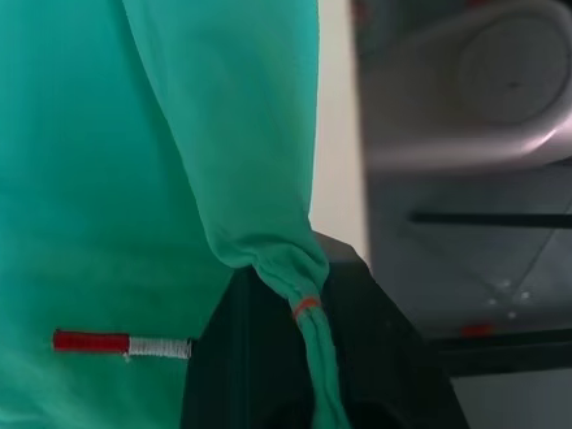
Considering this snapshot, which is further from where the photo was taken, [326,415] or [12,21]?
[12,21]

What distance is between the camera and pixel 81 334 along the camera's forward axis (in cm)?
9.8

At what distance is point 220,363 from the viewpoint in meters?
0.06

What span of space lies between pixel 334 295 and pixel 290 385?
15mm

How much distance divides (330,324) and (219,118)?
4.4 centimetres

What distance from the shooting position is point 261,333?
0.213 feet

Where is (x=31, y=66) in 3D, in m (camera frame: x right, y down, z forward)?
(-0.062, -0.036, 0.121)

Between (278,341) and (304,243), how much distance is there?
18 mm

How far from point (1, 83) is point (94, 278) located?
5.7cm

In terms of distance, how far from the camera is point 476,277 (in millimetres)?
888

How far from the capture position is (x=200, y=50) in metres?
0.10

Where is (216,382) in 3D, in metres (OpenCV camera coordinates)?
(-0.008, 0.020, 0.062)

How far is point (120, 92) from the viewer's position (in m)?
0.12

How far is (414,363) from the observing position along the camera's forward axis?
63mm

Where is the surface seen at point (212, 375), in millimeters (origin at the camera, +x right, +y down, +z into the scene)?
(-9, 20, 63)

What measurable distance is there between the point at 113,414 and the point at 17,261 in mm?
38

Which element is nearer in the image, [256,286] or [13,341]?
[256,286]

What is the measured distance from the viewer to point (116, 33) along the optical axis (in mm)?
119

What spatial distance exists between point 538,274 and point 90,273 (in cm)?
93.2

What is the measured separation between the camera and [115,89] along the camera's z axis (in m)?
0.12

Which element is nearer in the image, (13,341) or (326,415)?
(326,415)
